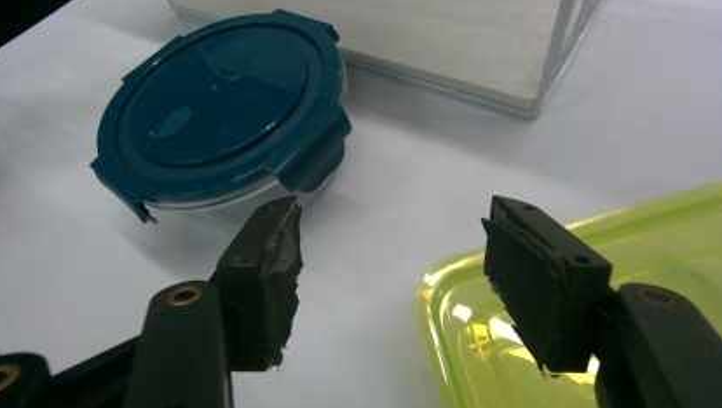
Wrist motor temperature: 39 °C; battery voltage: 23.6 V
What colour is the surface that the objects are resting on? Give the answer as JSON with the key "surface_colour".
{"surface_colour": "white"}
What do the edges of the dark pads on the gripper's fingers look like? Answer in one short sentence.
The edges of the pads look rough and ragged.
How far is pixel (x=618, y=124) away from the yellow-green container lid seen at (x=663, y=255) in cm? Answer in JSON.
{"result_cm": 9}
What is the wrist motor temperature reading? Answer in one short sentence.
The wrist motor temperature is 39 °C.
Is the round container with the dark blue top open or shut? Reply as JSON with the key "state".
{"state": "shut"}
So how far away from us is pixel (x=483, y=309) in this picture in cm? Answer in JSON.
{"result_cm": 20}
